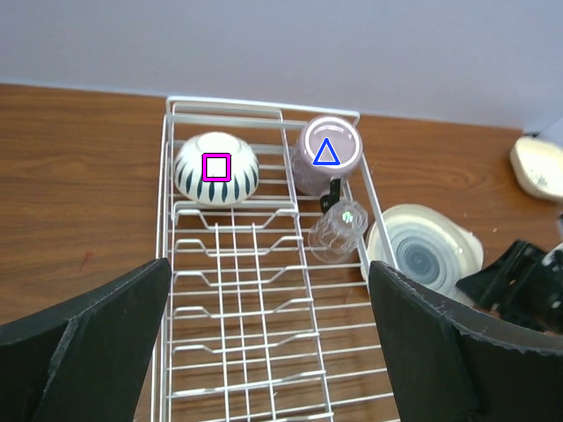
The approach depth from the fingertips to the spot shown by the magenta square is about 0.232 m.
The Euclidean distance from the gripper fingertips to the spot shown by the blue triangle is 0.303 m.
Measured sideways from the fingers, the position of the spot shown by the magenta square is 0.074 m to the left.
